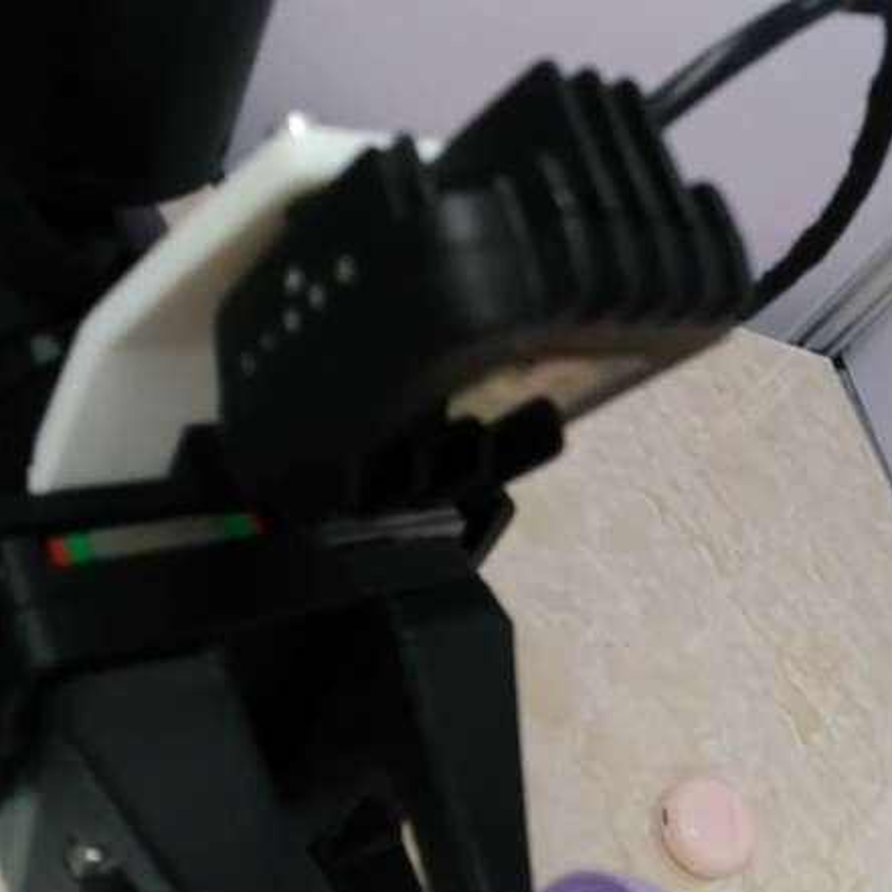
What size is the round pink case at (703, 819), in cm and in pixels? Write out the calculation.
Real span ~ 5.0 cm
Endpoints: (692, 776), (718, 878)
Span in the image = sqrt((718 - 692)**2 + (878 - 776)**2) = 105 px
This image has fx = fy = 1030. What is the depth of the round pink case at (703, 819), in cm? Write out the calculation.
Depth = focal length * real span / span in the image = 1030 * 5.0 / 105 = 49.0 cm
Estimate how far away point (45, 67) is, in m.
0.135
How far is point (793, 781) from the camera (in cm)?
54.3
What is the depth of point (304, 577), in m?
0.133
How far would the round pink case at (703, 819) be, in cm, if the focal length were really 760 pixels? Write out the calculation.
Depth = focal length * real span / span in the image = 760 * 5.0 / 105 = 36.2 cm
